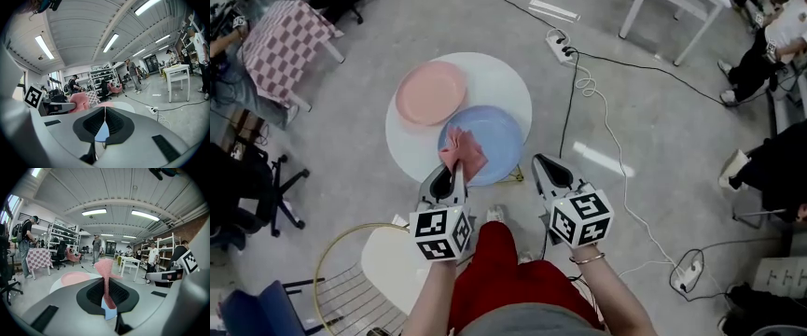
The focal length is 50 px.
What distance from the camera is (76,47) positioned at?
182.5cm

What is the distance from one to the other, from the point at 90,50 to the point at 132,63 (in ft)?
7.714

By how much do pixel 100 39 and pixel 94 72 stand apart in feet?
6.320

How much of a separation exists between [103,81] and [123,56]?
3.378 meters

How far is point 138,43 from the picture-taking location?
8.121 feet

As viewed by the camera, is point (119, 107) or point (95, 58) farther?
point (95, 58)

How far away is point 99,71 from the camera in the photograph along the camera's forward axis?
11.175 feet

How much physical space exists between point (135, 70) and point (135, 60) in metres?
4.058

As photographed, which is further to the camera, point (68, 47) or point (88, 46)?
point (88, 46)

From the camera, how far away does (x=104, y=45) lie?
92.58 inches

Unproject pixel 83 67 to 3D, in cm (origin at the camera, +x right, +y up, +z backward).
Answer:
(-350.5, 278.5, -752.2)

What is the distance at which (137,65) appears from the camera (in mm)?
4760

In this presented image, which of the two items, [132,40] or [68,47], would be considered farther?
[132,40]

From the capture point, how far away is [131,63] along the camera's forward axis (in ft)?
6.506

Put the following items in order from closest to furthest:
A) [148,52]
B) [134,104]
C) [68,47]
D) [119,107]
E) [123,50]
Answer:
[119,107], [134,104], [68,47], [123,50], [148,52]

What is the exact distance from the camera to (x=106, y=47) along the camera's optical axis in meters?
2.102

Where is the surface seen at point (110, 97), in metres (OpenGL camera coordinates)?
(0.300, -0.804, -2.975)

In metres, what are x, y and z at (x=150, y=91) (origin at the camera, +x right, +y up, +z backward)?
(1.922, -0.336, -1.666)

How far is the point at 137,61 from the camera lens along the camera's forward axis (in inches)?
183.00

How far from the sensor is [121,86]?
2.743 m

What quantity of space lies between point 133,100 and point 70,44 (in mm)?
3442

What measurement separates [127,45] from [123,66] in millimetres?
2751

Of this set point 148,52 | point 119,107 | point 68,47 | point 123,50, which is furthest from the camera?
point 148,52
